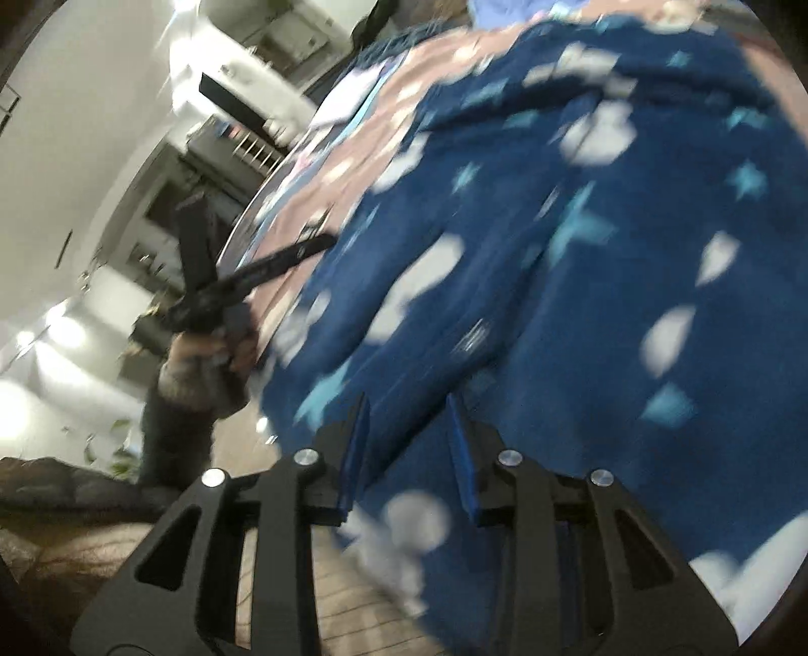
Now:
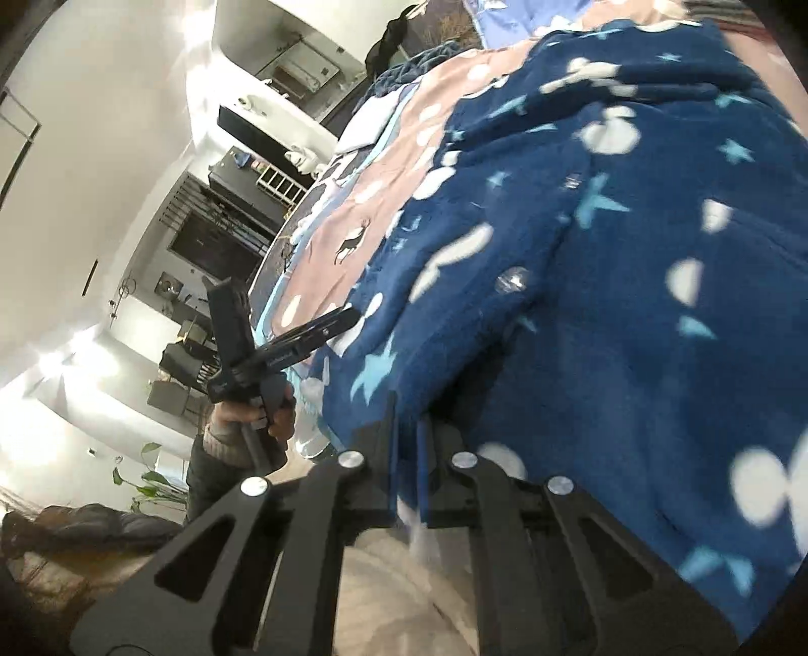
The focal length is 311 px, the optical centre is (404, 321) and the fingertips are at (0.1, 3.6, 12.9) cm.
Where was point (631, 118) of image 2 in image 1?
[623, 122]
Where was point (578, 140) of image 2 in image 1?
[559, 141]
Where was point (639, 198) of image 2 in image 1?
[624, 224]
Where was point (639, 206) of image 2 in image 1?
[624, 236]
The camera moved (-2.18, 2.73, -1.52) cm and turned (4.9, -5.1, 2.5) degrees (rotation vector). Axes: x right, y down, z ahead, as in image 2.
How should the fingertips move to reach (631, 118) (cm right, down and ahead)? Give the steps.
Match in image 1: (623, 122)
Lens distortion: too large to triangulate
Estimated depth ~ 15.3 cm
Right of the camera ~ 17.9 cm
Down from the camera ~ -15.9 cm
Offset = (right, down, depth) - fingertips = (17.9, -15.9, 15.3) - (0.1, 3.6, 12.9) = (17.8, -19.5, 2.4) cm
Would closing now pinch that exact spot? no
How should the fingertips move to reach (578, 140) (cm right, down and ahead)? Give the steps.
Match in image 1: (559, 141)
Lens distortion: too large to triangulate
Estimated depth ~ 18.7 cm
Right of the camera ~ 13.9 cm
Down from the camera ~ -14.4 cm
Offset = (right, down, depth) - fingertips = (13.9, -14.4, 18.7) - (0.1, 3.6, 12.9) = (13.8, -18.0, 5.8) cm
Would closing now pinch that exact spot? no
